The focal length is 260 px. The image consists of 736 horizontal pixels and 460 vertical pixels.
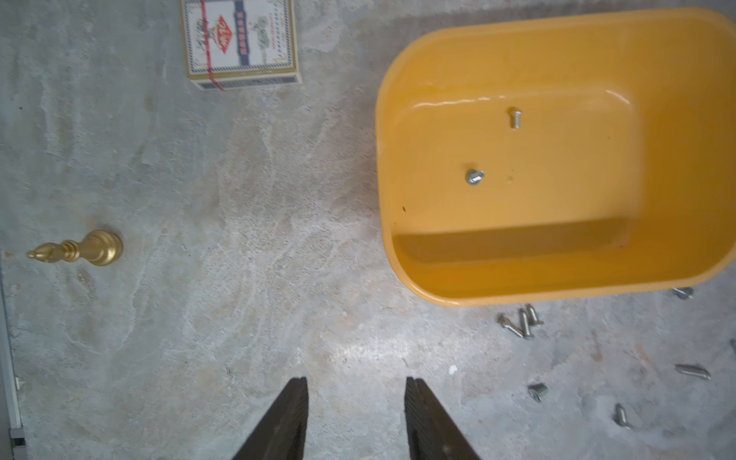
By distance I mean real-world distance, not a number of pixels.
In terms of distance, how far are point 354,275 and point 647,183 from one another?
26.0 cm

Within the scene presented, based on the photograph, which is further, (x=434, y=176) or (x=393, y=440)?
(x=393, y=440)

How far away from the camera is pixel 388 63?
0.218 metres

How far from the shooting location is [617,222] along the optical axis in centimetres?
22.5

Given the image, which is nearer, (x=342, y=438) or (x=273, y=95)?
(x=273, y=95)

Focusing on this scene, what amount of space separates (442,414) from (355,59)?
0.786ft

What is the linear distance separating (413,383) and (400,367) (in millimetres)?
163

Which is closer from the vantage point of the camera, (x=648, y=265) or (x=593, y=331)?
(x=648, y=265)

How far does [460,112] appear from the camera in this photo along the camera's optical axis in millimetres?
216

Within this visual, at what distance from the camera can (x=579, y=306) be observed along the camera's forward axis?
23.3cm

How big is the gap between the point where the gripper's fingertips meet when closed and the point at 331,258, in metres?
0.141

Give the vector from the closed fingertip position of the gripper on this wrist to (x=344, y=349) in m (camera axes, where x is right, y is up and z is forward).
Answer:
(-0.013, -0.042, 0.140)

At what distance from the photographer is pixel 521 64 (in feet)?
0.613

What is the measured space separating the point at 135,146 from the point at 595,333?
438 millimetres

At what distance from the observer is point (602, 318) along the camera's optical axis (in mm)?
234

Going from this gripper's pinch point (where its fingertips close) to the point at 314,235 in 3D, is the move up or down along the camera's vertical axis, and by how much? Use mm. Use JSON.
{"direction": "up", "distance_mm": 55}

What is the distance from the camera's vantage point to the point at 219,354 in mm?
235

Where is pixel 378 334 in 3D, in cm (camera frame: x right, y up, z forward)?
(1.9, -7.9, 23.5)

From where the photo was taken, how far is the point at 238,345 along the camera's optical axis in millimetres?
235

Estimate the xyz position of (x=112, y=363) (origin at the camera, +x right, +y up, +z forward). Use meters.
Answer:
(-0.225, -0.104, 0.235)

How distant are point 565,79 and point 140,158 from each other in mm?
361

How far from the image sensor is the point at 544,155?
0.220 m

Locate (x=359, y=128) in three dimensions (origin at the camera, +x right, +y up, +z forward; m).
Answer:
(0.001, 0.091, 0.221)

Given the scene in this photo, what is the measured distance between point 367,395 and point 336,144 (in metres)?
0.214

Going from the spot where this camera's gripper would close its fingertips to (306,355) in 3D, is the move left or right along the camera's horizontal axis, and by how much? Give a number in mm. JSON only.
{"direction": "left", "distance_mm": 47}
